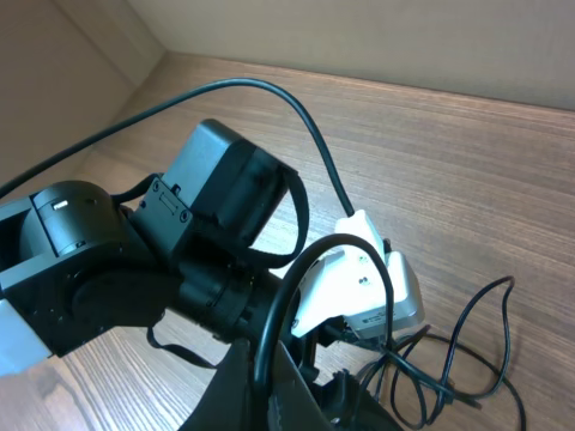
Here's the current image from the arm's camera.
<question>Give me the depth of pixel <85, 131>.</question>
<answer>78.1 centimetres.</answer>
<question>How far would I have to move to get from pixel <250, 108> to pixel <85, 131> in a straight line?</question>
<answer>38.2 centimetres.</answer>
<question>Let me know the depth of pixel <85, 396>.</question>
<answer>52.2 centimetres.</answer>
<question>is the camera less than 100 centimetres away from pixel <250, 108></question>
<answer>Yes.</answer>
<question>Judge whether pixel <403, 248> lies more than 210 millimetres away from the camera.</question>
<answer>Yes.</answer>
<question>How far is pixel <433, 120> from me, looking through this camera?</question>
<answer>50.1 centimetres.</answer>
